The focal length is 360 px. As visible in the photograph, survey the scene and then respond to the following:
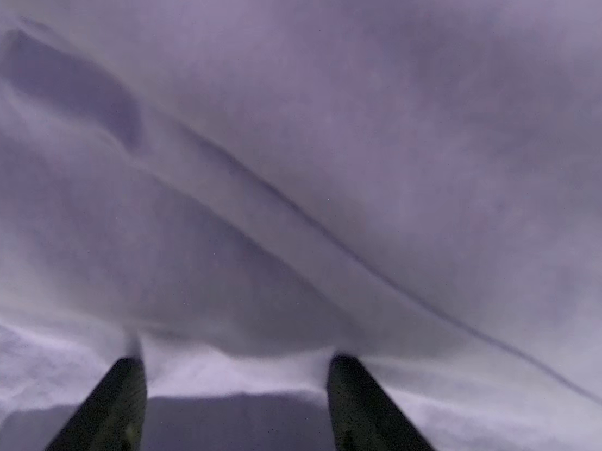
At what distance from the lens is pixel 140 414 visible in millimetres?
99

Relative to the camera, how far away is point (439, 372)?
108 millimetres

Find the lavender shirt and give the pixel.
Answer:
(343, 94)

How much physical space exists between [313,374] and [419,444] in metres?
0.035

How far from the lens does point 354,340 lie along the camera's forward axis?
10.3cm

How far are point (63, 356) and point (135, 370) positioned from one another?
0.032 meters

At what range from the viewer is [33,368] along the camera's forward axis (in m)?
0.112

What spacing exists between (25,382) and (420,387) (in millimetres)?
123

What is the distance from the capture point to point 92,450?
74mm

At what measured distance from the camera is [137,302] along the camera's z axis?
0.317 ft

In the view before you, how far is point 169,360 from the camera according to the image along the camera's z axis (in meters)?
0.110

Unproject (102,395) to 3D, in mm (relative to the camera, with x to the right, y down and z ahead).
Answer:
(-46, 37, 83)

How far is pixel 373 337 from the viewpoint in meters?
0.103

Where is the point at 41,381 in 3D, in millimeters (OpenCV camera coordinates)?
(-86, 48, 114)
